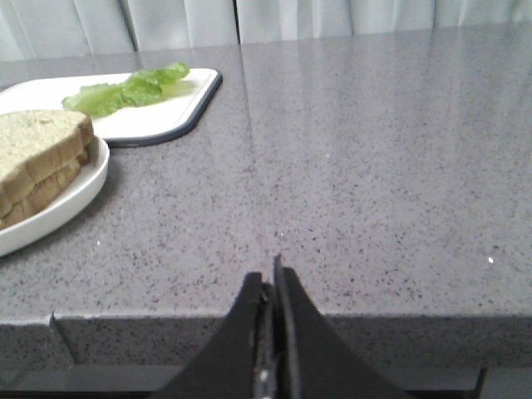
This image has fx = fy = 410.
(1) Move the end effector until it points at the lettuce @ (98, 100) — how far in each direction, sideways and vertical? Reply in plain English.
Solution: 18.5cm to the left and 0.5cm up to line up with the lettuce @ (98, 100).
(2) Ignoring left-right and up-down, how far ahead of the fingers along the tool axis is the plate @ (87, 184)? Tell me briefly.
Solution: About 16.5cm, forward only.
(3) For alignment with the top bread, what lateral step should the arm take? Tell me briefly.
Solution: Looks like 16.6cm to the left.
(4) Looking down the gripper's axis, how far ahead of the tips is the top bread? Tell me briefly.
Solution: Roughly 19.8cm.
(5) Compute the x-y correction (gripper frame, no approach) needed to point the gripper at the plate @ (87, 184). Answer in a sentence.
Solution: To line the gripper up with the plate @ (87, 184) in its own frame, it should move 12.4cm to the left and 2.4cm down.
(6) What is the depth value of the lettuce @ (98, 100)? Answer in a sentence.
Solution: That's 44.7cm.
